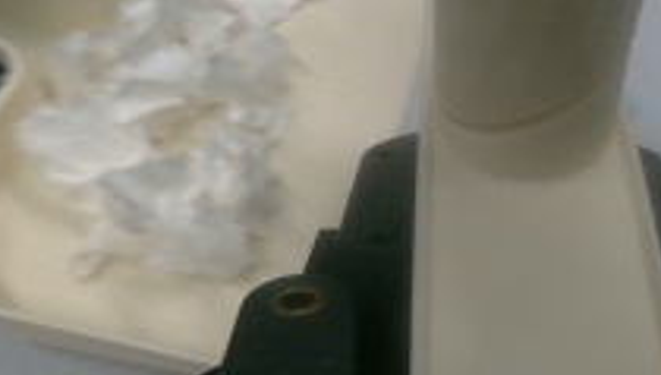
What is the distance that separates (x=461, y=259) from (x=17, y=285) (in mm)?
147

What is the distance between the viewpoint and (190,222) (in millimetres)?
197

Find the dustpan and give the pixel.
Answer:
(102, 300)

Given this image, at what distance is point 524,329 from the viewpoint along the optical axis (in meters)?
0.073

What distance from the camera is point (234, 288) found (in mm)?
183

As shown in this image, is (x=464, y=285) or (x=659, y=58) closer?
(x=464, y=285)

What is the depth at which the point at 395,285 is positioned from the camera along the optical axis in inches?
3.20

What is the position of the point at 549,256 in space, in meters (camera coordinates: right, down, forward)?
(0.026, 0.008, 0.078)

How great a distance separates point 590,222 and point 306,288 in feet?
0.115

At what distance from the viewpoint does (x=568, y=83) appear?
81mm

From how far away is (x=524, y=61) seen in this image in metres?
0.079

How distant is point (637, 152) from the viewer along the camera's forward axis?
0.087 m

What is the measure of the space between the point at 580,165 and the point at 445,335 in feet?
0.100

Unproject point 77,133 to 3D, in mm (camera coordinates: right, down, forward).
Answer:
(-69, -15, 204)

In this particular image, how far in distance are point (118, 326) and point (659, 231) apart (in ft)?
0.456

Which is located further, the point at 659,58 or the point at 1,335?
the point at 659,58

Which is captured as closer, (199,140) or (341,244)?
(341,244)

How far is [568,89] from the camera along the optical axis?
0.082 m
